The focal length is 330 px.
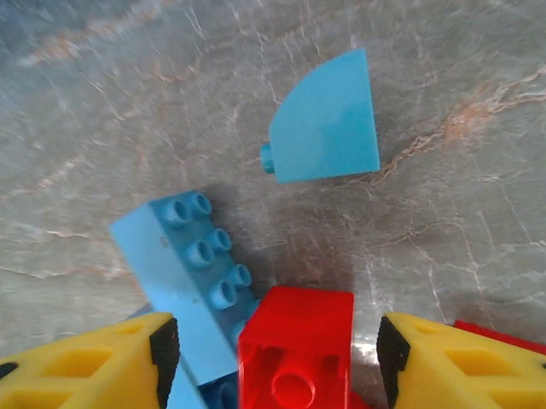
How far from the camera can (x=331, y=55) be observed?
0.116m

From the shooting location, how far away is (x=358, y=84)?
0.086 meters

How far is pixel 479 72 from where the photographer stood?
0.346ft

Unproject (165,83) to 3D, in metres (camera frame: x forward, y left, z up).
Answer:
(0.133, 0.044, 0.047)

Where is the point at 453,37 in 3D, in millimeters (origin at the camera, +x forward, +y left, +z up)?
(106, -57, 53)

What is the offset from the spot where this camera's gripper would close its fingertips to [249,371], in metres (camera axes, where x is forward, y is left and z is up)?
(0.005, 0.008, -0.015)

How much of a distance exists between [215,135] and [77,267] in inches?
3.83

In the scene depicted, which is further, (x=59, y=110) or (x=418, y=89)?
(x=59, y=110)

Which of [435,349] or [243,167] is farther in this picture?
[243,167]

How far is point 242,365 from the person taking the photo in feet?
0.315

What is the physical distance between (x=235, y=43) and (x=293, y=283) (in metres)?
0.095

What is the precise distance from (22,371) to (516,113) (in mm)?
143

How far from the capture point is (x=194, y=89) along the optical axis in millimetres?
130

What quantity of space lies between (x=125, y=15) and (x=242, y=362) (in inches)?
5.38

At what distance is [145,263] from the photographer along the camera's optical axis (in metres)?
0.113

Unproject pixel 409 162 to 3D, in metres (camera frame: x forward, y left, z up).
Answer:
(0.115, -0.046, 0.014)

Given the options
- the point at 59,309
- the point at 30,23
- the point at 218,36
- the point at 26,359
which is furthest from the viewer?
the point at 59,309

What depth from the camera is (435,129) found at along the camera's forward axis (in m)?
0.111

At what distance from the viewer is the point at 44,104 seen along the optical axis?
0.491 ft

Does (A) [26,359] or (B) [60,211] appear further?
(B) [60,211]

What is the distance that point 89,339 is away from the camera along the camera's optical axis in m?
0.073

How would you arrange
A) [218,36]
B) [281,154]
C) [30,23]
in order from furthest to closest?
[30,23] → [218,36] → [281,154]

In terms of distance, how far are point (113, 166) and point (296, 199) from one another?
0.272ft

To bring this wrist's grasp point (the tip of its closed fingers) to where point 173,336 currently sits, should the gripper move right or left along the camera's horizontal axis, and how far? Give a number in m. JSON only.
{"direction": "left", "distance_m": 0.028}

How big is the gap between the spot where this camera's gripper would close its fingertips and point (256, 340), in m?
0.008

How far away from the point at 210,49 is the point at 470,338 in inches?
4.86

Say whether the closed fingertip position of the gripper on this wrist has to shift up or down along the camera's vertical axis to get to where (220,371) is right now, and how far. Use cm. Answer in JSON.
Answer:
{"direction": "down", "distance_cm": 2.2}
